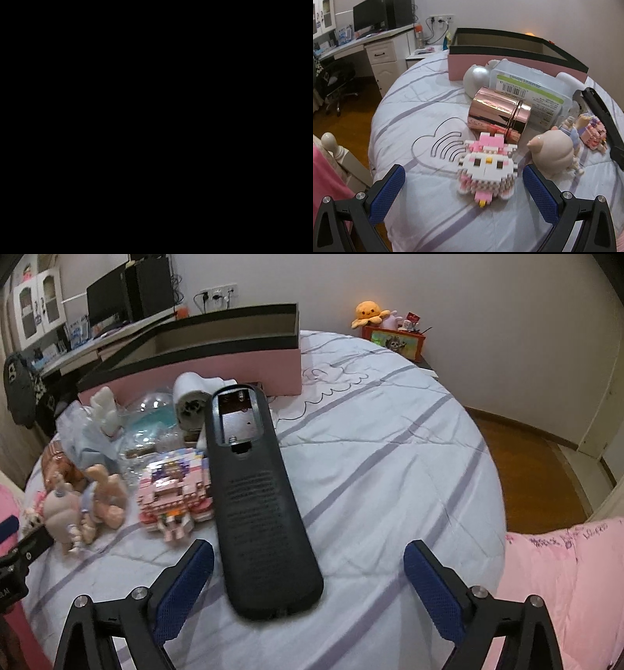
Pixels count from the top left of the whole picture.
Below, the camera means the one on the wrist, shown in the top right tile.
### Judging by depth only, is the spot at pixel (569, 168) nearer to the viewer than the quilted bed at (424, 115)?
Yes

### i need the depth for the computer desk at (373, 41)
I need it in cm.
Looking through the camera, the computer desk at (373, 41) is about 80.5 cm away.

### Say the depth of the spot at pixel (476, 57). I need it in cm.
In this image, the depth of the spot at pixel (476, 57) is roughly 19.6 cm.

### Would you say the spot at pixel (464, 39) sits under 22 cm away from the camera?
No

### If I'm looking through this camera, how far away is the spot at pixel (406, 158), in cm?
The spot at pixel (406, 158) has a depth from the camera of 12.0 cm.

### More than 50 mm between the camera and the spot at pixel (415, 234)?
Yes

